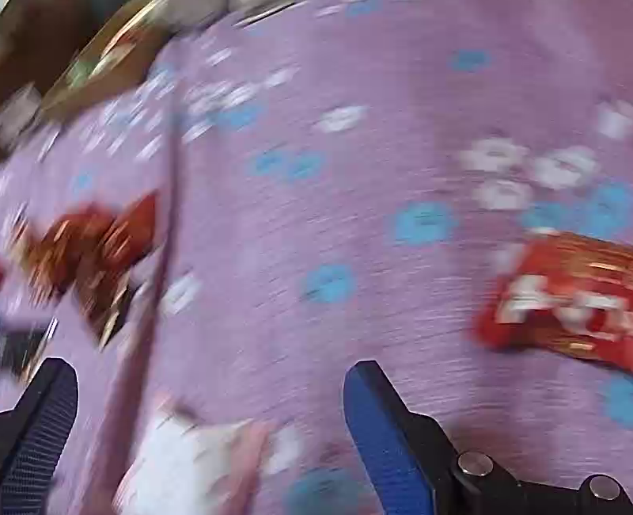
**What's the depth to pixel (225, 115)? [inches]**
13.9 inches.

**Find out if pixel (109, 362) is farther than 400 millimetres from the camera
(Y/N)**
N.

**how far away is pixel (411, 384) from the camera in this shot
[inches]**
6.5 inches.

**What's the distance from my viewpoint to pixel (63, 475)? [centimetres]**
19.8 centimetres.

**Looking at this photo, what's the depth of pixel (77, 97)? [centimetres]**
53.9 centimetres.

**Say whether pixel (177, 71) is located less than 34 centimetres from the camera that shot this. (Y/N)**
N.

